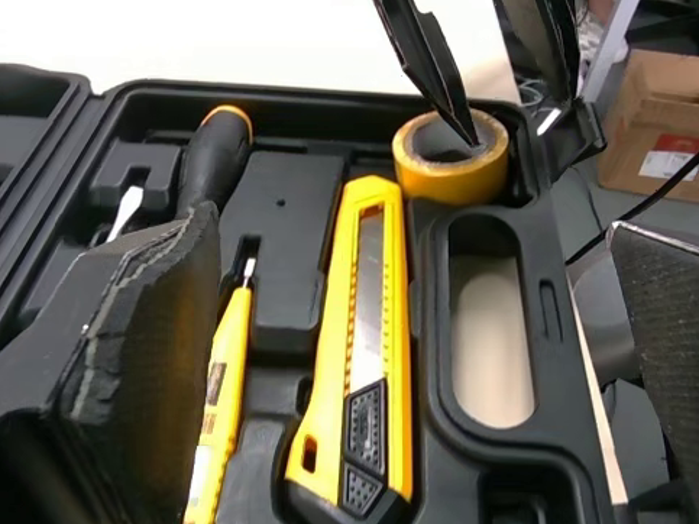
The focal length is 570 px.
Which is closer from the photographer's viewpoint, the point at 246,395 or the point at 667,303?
the point at 667,303

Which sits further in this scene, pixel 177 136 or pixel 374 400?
pixel 177 136

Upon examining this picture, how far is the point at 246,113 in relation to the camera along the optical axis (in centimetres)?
25.5

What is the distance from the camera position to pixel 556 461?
14.7cm

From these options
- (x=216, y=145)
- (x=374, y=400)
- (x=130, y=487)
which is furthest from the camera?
(x=216, y=145)

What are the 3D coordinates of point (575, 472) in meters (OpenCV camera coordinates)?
(0.059, 0.056, 0.144)

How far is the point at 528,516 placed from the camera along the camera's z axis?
0.16 m

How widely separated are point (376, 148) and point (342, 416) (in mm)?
133

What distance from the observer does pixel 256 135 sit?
0.26 meters

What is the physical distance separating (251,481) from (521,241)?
0.12 metres

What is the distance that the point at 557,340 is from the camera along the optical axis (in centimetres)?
17.2

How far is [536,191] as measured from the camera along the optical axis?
21.7 centimetres

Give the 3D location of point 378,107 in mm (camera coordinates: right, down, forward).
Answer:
(13, -66, 247)

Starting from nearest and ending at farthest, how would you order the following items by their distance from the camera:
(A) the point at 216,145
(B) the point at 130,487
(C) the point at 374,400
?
(B) the point at 130,487, (C) the point at 374,400, (A) the point at 216,145

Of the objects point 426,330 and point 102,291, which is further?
point 426,330

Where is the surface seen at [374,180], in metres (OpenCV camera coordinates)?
(0.010, -0.033, 0.229)

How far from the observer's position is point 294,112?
25.2 centimetres

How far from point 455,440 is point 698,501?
8.2cm

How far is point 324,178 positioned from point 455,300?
0.07 metres

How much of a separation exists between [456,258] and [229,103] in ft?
0.40

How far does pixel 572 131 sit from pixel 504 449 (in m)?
0.13

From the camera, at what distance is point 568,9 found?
0.21m

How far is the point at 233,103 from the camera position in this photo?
253 millimetres
